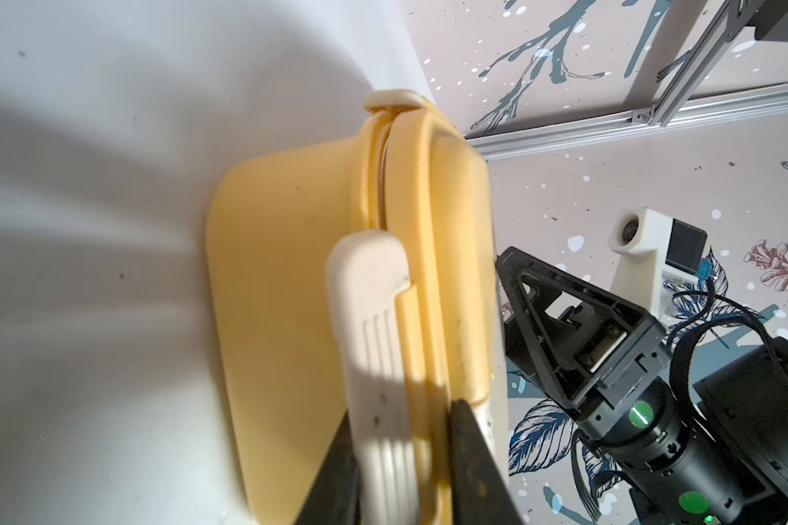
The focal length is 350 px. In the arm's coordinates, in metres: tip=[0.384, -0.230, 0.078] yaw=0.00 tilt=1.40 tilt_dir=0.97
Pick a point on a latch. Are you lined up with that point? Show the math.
Latch: at (371, 320)
Spot straight below the gripper: (296, 418)
Error right in the picture ≈ -0.039 m (measured in the arm's xy plane; from this camera angle, the point appears right of the landing spot)
Error up in the picture ≈ 0.016 m
Picture right, in the arm's axes = (cos(yaw), sin(yaw)) = (cos(0.00), sin(0.00)) = (1.000, 0.000)
Picture up, in the arm's axes = (-sin(yaw), cos(yaw)) = (0.000, 1.000)
Move = error right × picture right + error up × picture up = -0.039 × (1.000, 0.000) + 0.016 × (0.000, 1.000) = (-0.039, 0.016) m
Target = tip + move = (0.384, -0.230) + (-0.039, 0.016) = (0.345, -0.214) m
Length of the move = √((-0.039)² + 0.016²) = 0.042 m
Lined up (within 0.02 m)? 0.042 ≥ 0.02, so no
